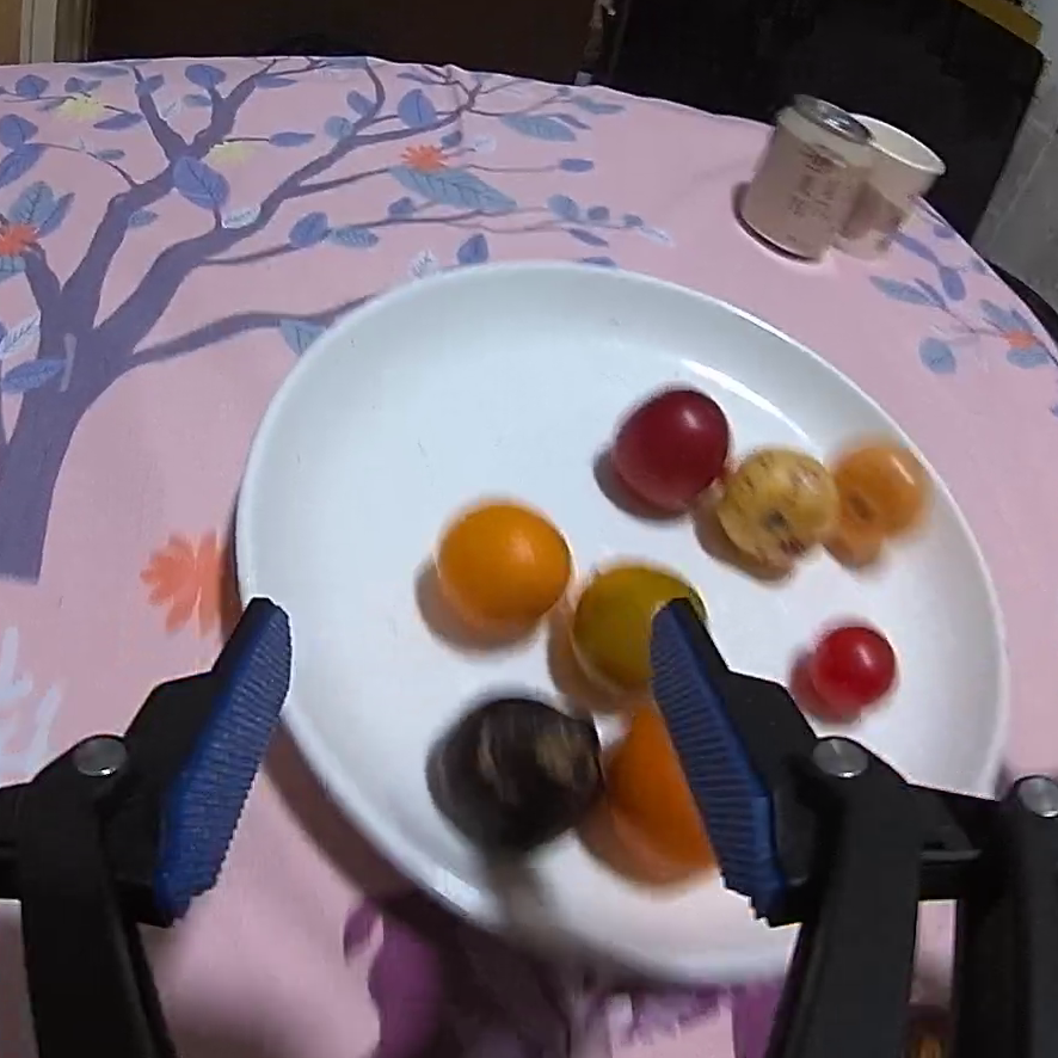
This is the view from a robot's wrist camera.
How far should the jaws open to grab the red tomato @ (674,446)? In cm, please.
Looks like 4.1 centimeters.
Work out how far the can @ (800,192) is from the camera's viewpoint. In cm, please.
Around 38.9 centimeters.
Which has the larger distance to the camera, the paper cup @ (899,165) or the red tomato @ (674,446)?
The paper cup sits farther back.
